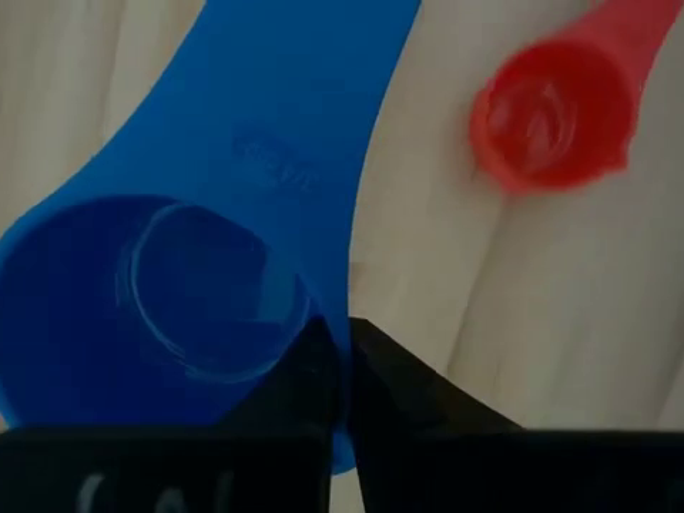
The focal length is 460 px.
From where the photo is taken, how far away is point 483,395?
305mm

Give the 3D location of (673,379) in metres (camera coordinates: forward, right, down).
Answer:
(0.307, 0.208, 0.078)

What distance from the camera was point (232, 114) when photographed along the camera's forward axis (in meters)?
0.09

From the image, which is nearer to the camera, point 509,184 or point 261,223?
point 261,223

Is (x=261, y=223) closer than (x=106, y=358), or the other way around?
(x=261, y=223)

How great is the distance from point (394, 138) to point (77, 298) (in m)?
0.21

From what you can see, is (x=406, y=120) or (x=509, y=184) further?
(x=406, y=120)

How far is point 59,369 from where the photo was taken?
0.349 ft

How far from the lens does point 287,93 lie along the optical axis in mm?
87

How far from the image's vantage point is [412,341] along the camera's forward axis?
0.30 metres

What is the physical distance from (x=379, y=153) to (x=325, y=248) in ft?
0.67

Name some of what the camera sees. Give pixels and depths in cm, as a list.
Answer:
- raised blue measuring cup (164,308): 13.0 cm

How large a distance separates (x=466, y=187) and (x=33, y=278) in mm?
245

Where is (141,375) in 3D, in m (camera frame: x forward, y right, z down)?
(0.123, -0.056, 0.033)

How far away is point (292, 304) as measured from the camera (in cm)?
13.0

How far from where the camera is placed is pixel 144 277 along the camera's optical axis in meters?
0.13

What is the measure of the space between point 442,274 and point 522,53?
0.13m

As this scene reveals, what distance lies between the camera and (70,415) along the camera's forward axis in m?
0.10
